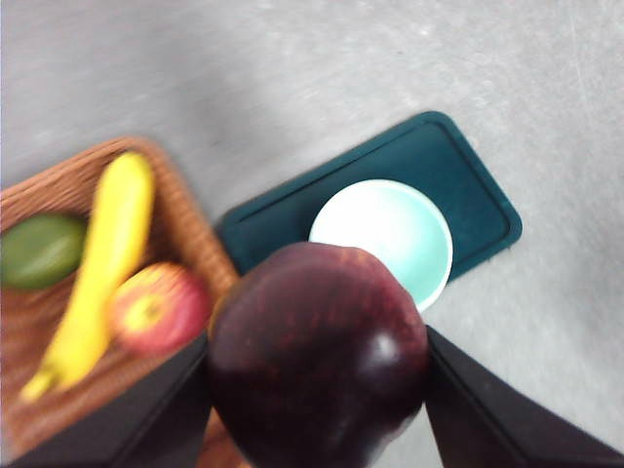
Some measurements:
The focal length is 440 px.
From the camera's point of view, which is nearer: the plum at (318,368) or pixel (78,209)?
The plum at (318,368)
Measure how far the plum at (318,368) and pixel (17,256) are from each other.
35.5 centimeters
Kindly provide the distance between pixel (165,236) and pixel (132,382).
13.0 centimeters
distance camera pixel (132,382)
38.4 centimeters
Given pixel (17,256) and pixel (165,236), return the one farther from the camera.
Pixel (165,236)
